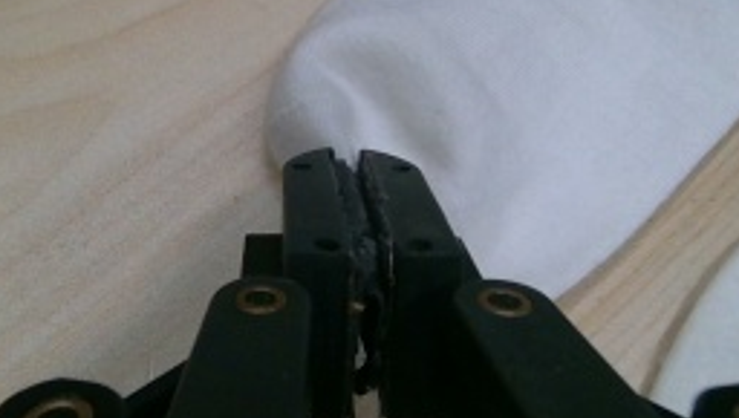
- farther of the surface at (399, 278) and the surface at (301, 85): The surface at (301, 85)
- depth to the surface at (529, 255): 11.7 cm
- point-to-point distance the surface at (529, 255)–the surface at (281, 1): 7.5 cm
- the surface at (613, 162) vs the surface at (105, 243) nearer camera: The surface at (105, 243)
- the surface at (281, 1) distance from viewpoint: 13.7 cm
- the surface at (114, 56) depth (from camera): 12.4 cm
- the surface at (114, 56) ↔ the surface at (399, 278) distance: 8.5 cm
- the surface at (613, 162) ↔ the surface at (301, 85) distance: 6.9 cm
